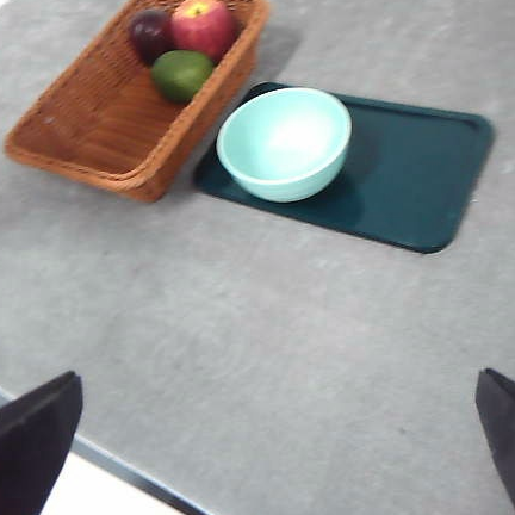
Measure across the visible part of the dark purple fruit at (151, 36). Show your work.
Physical size ≈ 4.8 cm
Endpoints: (130, 39), (170, 34)
Apparent size = √((170 − 130)² + (39 − 34)²) = 40 px
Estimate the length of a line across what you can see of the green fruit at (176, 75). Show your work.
Physical size ≈ 5.8 cm
Endpoints: (162, 93), (196, 52)
Apparent size = √((196 − 162)² + (93 − 52)²) = 53 px
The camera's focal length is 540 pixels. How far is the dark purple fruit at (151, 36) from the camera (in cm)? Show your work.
Depth = focal length × physical size ÷ apparent size = 540 × 4.8 ÷ 40 = 64.8 cm
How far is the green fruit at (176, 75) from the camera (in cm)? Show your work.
Depth = focal length × physical size ÷ apparent size = 540 × 5.8 ÷ 53 = 59.1 cm
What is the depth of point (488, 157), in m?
0.494
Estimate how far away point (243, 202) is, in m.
0.526
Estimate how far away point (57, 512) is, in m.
0.404
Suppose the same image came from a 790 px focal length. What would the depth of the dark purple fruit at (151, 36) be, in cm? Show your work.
Depth = focal length × physical size ÷ apparent size = 790 × 4.8 ÷ 40 = 94.8 cm
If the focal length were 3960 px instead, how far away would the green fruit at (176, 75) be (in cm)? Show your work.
Depth = focal length × physical size ÷ apparent size = 3960 × 5.8 ÷ 53 = 433.4 cm
